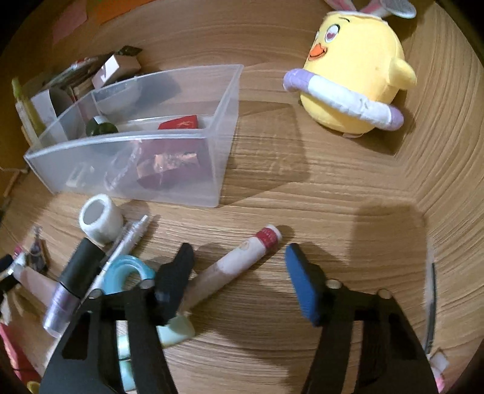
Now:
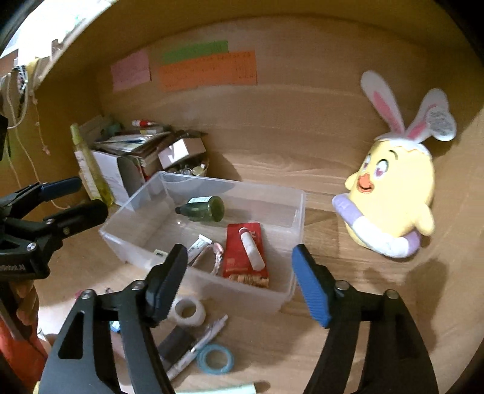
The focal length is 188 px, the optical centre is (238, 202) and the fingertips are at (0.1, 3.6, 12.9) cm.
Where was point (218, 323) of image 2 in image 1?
[134, 228]
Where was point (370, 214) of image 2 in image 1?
[328, 74]
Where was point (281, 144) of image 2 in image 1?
[219, 43]
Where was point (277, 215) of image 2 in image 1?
[216, 103]
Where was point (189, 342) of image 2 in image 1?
[96, 258]
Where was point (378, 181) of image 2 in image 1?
[331, 43]
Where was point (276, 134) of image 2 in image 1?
[213, 33]
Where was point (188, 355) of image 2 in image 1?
[96, 282]
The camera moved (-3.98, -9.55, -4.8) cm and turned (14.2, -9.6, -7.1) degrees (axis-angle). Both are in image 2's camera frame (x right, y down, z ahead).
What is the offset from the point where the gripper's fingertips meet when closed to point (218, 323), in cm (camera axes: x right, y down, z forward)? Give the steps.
Match in image 1: (134, 228)
Lens distortion: too large to triangulate
Depth by eye ≈ 18.4 cm
Right of the camera ≈ -2.4 cm
Down from the camera ≈ 14.1 cm
From the fingertips = (right, down, depth) - fingertips = (-2.4, 14.1, 18.4) - (0.1, 3.6, 12.9) = (-2.5, 10.5, 5.5) cm
If I closed now, would that point be between the fingertips? no
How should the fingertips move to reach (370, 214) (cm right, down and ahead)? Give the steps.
Match in image 1: (328, 74)
Lens distortion: too large to triangulate
Depth by eye ≈ 19.9 cm
Right of the camera ≈ 17.1 cm
Down from the camera ≈ 1.6 cm
From the fingertips = (right, down, depth) - fingertips = (17.1, 1.6, 19.9) - (0.1, 3.6, 12.9) = (17.0, -2.0, 7.0) cm
If I closed now, would that point be between the fingertips? no
